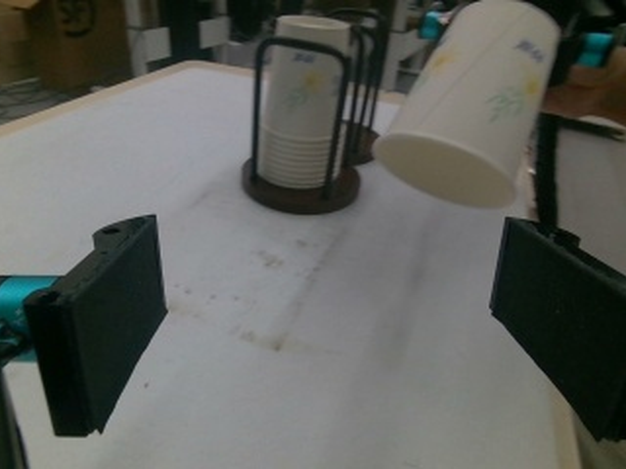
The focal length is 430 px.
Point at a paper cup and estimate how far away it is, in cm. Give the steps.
Pixel: (452, 104)
Edge pixels: (417, 81), (534, 115)
Span in pixels = √((534 - 417)² + (115 - 81)²) = 122 px
Real span ≈ 5.2 cm
Depth = focal length × real span / span in pixels = 430 × 5.2 / 122 = 18.3 cm
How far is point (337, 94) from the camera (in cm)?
32.1
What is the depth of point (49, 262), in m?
0.277
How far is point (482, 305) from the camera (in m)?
0.274
